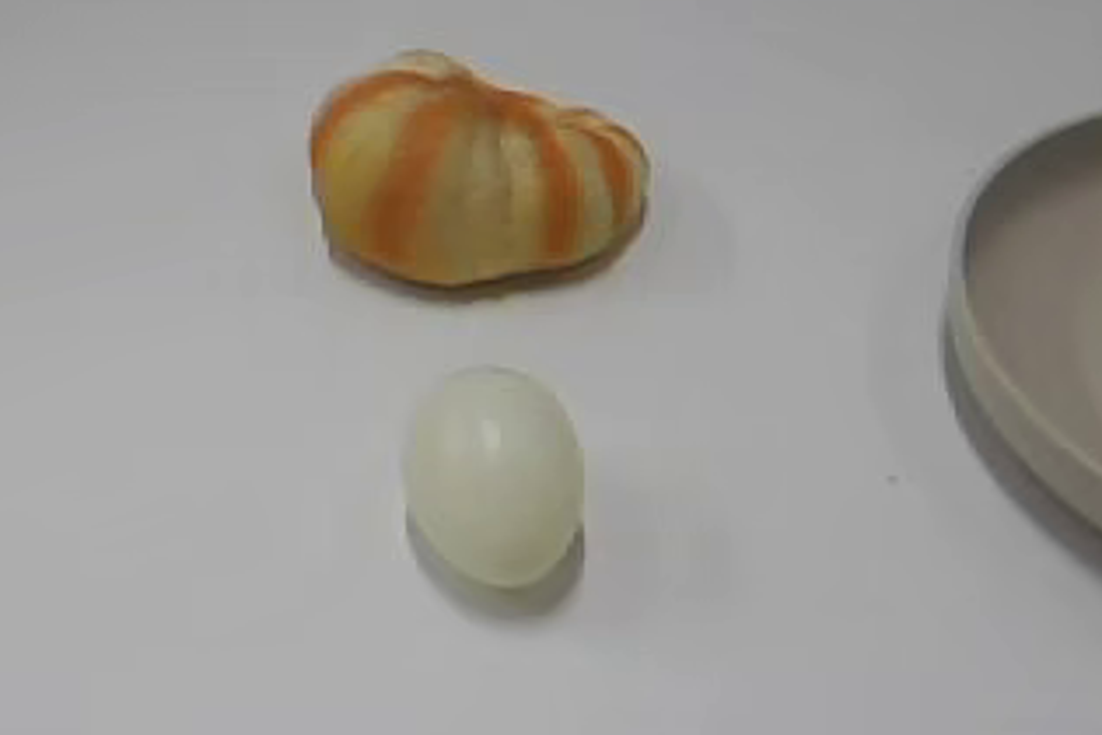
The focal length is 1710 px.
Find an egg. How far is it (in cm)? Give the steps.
Location: (495, 474)
Edges: (493, 369), (493, 610)
Size in the image = 610 - 369 = 241 px
Real size ≈ 6.4 cm
Depth = focal length × real size / size in the image = 1710 × 6.4 / 241 = 45.4 cm
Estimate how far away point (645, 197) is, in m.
0.55
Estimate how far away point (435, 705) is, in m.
0.43
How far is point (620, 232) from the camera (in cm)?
54.4
